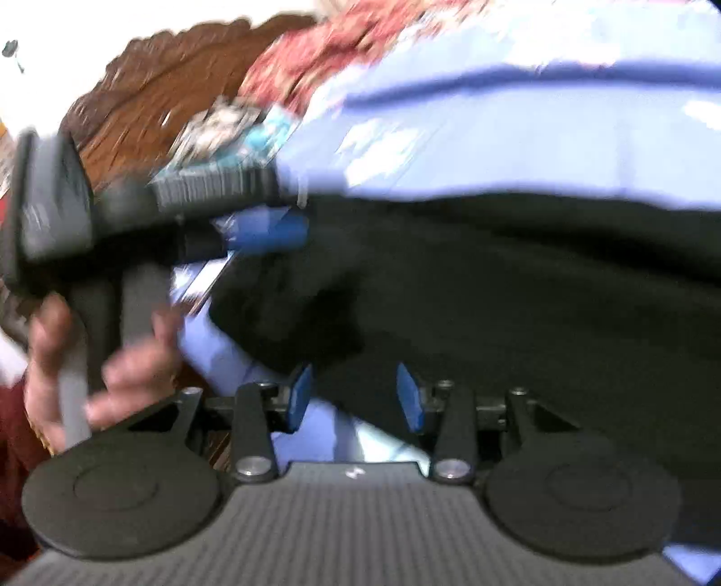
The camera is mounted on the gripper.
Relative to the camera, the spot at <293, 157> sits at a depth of 671 millimetres.
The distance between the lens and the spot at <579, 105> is 307 millimetres.
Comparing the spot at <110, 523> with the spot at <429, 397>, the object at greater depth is the spot at <429, 397>.
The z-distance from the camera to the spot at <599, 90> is 308 millimetres.
